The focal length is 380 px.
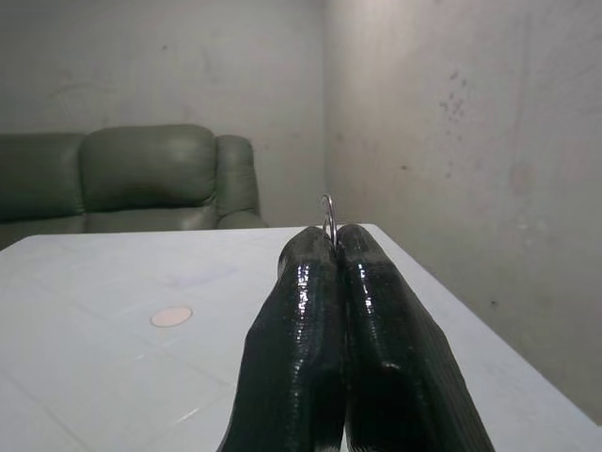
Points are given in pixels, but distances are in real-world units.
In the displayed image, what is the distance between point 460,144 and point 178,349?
61.0 centimetres

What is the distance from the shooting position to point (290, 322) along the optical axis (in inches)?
2.48

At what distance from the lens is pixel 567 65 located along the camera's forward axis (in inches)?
18.75

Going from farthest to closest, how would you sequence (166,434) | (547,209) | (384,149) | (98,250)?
(384,149) > (98,250) > (547,209) > (166,434)

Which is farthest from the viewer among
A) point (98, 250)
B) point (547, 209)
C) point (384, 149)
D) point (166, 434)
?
point (384, 149)

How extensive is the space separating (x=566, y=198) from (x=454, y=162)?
0.927ft

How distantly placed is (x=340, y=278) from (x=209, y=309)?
47.0 centimetres

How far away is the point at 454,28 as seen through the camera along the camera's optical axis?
0.728 metres

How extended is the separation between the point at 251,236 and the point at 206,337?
0.424 meters

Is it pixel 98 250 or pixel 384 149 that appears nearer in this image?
pixel 98 250

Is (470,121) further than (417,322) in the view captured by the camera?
Yes

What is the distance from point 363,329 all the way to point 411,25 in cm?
97.8

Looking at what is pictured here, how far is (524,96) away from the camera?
0.551 meters

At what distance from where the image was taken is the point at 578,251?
47.2 cm

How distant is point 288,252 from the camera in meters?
0.085

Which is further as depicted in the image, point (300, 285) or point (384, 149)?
point (384, 149)

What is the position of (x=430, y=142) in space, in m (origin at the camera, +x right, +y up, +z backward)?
(0.284, 0.163, -0.839)

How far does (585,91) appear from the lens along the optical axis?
452 mm

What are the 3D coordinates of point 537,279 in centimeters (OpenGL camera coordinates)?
(33.7, -9.0, -54.1)

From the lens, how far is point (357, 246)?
85mm

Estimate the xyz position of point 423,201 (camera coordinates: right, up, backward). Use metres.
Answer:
(0.283, 0.036, -0.881)

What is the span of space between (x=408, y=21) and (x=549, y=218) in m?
0.612

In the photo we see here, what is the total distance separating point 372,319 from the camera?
0.210ft
